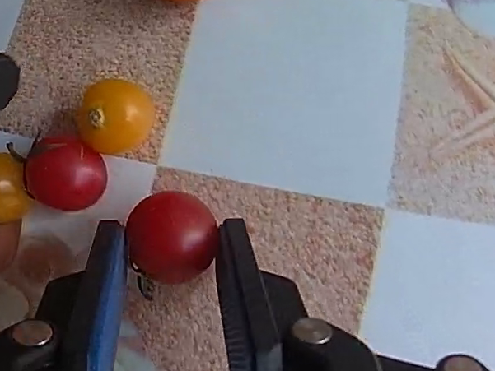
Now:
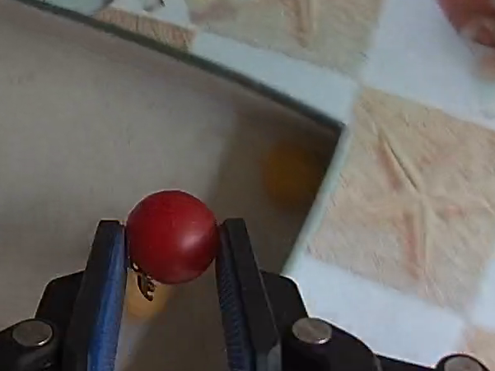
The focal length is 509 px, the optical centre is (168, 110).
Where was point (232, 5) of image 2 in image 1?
out of view
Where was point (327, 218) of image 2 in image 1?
out of view
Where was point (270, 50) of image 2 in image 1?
out of view
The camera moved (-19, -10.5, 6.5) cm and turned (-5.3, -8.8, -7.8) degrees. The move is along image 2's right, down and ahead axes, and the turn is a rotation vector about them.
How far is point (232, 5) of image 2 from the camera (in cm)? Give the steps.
Match in image 1: out of view, so can't triangulate
Depth ≈ 19.3 cm
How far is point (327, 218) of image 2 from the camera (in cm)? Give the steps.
Match in image 1: out of view, so can't triangulate
Depth ≈ 16.1 cm
